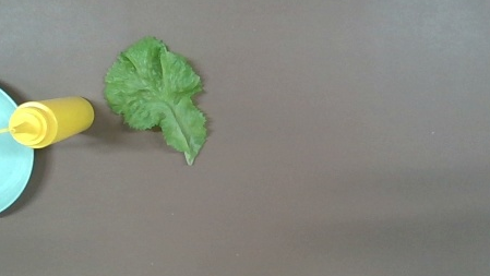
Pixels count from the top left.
<question>width of the green lettuce leaf less than 9 cm?</question>
<answer>Nope</answer>
<question>To get the green lettuce leaf to the horizontal middle of the wrist-camera image, which way does it need to be moved sideways?</question>
<answer>Right</answer>
